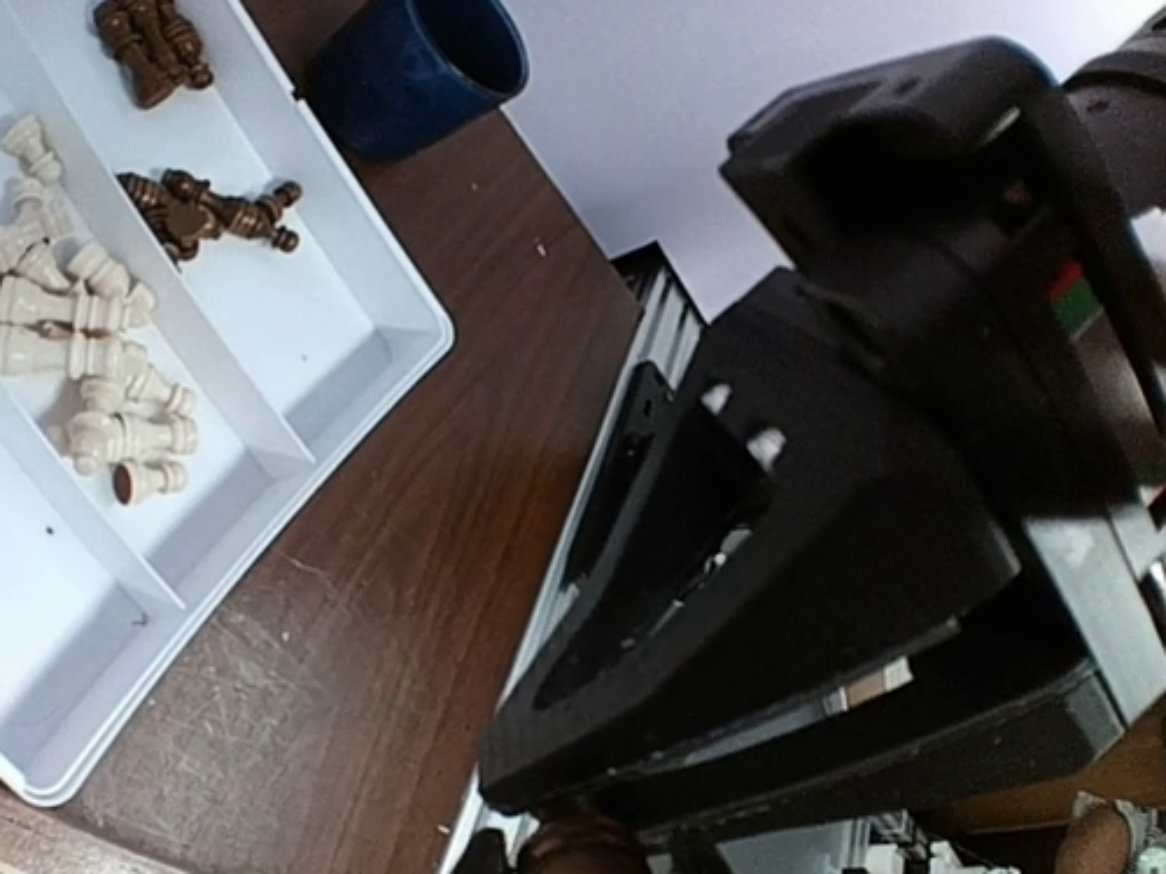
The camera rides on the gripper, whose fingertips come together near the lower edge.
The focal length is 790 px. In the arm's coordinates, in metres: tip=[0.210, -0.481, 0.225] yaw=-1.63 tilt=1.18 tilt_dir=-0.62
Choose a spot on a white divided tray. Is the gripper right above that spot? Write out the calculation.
White divided tray: pixel (29, 602)
Where the gripper would land: (90, 790)
Error right in the picture ≈ -0.034 m
Error up in the picture ≈ 0.057 m
Picture right, in the arm's axes = (cos(yaw), sin(yaw)) = (cos(-1.63), sin(-1.63)) = (-0.059, -0.998)
Picture up, in the arm's axes = (-sin(yaw), cos(yaw)) = (0.998, -0.059)
Move = error right × picture right + error up × picture up = -0.034 × (-0.059, -0.998) + 0.057 × (0.998, -0.059) = (0.059, 0.031) m
Target = tip + move = (0.210, -0.481) + (0.059, 0.031) = (0.269, -0.450) m
Distance to move = √(0.059² + 0.031²) = 0.067 m
Lined up (within 0.02 m)? 0.067 ≥ 0.02, so no
